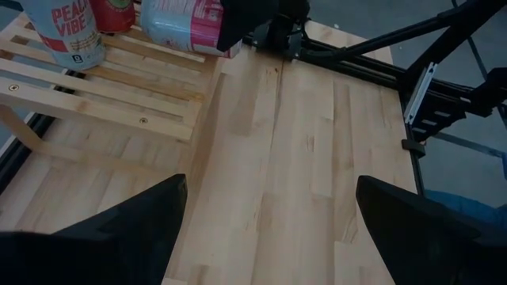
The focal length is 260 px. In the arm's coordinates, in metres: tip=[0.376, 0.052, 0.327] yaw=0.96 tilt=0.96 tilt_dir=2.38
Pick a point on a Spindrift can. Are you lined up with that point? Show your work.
Spindrift can: at (62, 18)
Where the gripper would land, going straight down: (215, 280)
Error right in the image ≈ -0.186 m
Error up in the image ≈ 0.193 m
Image right, in the arm's axes = (cos(yaw), sin(yaw)) = (cos(0.96), sin(0.96)) = (0.574, 0.819)
Image up, in the arm's axes = (-sin(yaw), cos(yaw)) = (-0.819, 0.574)
Move = error right × image right + error up × image up = -0.186 × (0.574, 0.819) + 0.193 × (-0.819, 0.574) = (-0.265, -0.042) m
Target = tip + move = (0.376, 0.052) + (-0.265, -0.042) = (0.111, 0.010) m
Distance to move = √((-0.265)² + (-0.042)²) = 0.268 m
Lined up (within 0.02 m)? 0.268 ≥ 0.02, so no
